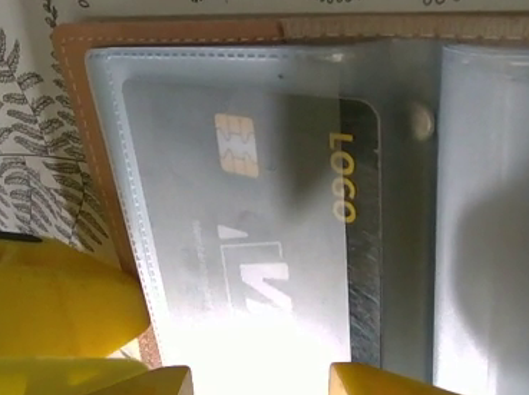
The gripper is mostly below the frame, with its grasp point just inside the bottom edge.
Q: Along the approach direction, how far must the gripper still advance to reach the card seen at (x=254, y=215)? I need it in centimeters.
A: 2.1 centimeters
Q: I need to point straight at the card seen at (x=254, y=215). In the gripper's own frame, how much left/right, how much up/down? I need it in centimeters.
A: left by 0.1 centimeters and up by 2.2 centimeters
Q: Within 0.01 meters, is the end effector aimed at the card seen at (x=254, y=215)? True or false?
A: false
